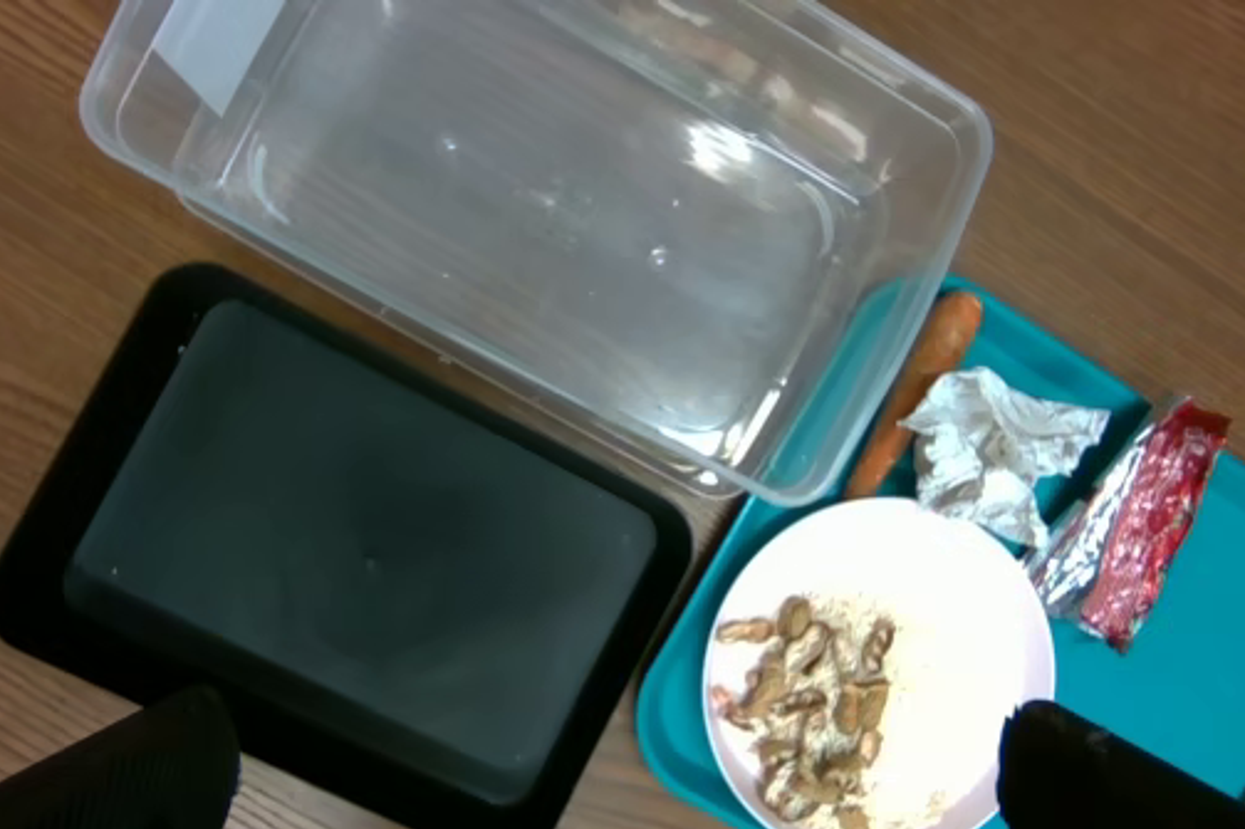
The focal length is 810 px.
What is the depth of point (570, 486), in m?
0.403
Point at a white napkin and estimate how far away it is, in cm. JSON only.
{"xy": [1001, 436], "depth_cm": 38.7}
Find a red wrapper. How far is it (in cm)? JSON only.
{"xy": [1100, 567], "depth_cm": 40.6}
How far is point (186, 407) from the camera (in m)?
0.381
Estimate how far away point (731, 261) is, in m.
0.414
